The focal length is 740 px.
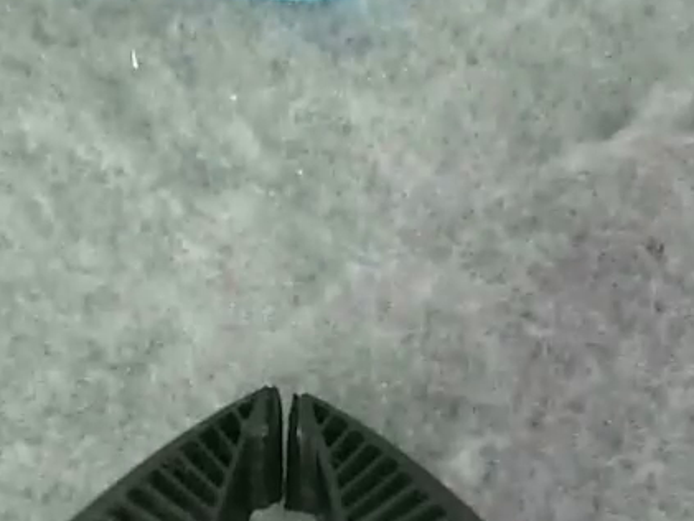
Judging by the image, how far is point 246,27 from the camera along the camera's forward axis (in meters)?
0.142

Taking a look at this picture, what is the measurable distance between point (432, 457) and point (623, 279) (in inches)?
2.03

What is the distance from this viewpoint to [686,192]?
0.151 metres

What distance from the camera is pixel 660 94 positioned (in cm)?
15.3

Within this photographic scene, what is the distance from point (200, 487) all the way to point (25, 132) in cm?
7.2

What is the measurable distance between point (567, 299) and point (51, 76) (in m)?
0.104

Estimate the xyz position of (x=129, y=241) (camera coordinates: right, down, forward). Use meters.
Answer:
(-0.039, -0.003, 0.134)

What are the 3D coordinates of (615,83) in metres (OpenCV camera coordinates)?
(0.054, -0.035, 0.152)

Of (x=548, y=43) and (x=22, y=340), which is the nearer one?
(x=22, y=340)

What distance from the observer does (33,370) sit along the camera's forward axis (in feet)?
0.423

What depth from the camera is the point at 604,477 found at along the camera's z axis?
14.2 centimetres

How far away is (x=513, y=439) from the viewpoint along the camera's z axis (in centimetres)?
14.0

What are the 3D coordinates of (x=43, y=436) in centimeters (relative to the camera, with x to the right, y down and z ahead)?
(-5.3, 3.1, 12.8)

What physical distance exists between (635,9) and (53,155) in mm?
117

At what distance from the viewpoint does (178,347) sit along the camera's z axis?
0.133 metres

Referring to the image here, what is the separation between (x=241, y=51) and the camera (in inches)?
5.55

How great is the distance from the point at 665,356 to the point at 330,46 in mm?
89

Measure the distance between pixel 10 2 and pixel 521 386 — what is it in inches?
4.61

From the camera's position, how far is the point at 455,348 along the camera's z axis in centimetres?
14.0
